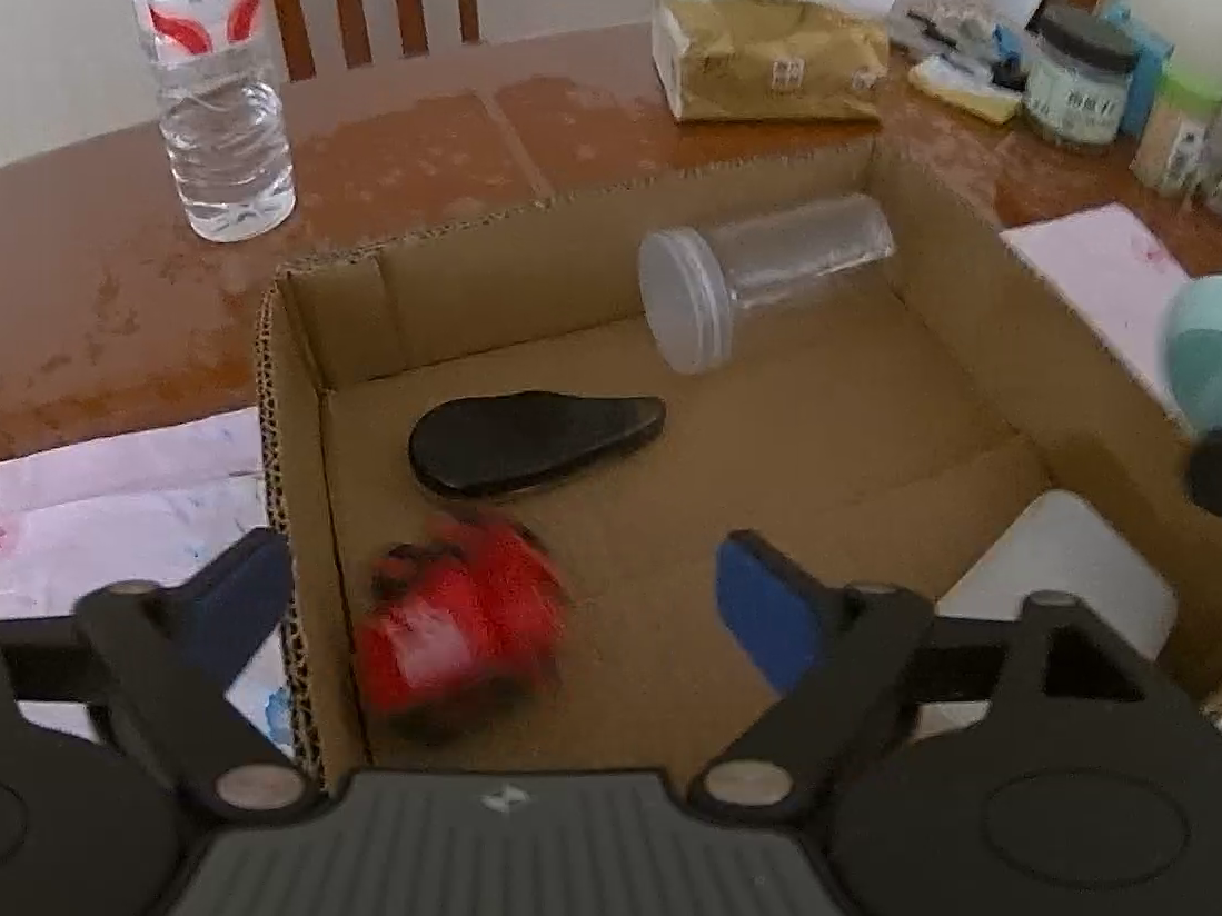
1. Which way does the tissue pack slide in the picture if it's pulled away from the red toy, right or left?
Right.
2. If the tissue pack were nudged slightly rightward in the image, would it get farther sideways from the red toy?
Yes.
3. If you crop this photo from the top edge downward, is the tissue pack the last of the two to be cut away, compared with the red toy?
No.
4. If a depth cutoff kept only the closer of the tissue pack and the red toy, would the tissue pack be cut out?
Yes.
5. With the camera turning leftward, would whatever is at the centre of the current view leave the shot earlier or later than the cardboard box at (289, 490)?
Earlier.
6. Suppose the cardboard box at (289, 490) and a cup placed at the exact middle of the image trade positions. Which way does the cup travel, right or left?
Left.
